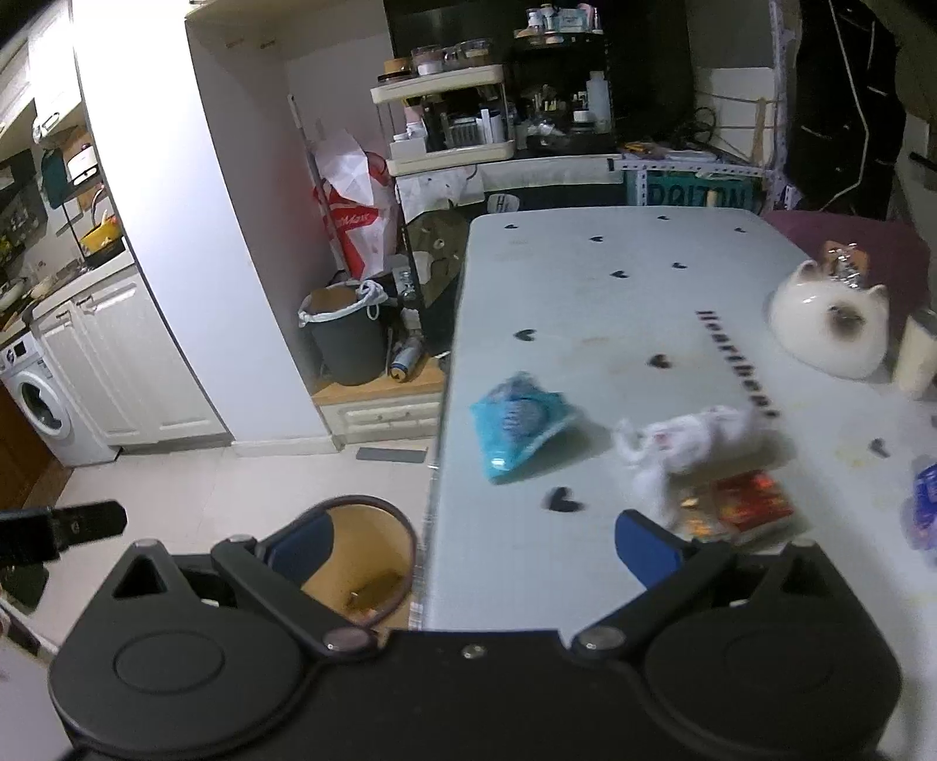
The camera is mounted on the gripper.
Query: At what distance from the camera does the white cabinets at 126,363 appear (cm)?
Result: 127.5cm
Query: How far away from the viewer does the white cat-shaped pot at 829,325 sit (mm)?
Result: 386mm
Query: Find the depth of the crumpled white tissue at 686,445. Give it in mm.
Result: 329mm
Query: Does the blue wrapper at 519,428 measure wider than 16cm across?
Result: no
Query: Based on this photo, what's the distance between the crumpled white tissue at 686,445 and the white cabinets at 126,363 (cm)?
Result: 180.4cm
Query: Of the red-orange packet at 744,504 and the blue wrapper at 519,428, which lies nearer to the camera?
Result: the red-orange packet
